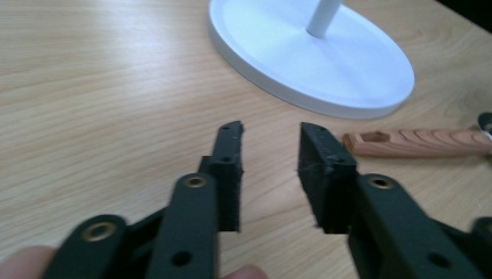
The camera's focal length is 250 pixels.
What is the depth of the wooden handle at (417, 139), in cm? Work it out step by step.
True size ≈ 1.8 cm
Endpoints: (417, 130), (417, 156)
Size in pixels = 156 - 130 = 26 px
Distance from the camera = focal length * true size / size in pixels = 250 * 1.8 / 26 = 17.3 cm
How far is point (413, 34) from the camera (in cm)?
35.6
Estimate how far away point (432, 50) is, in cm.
33.4
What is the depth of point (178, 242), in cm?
5.3
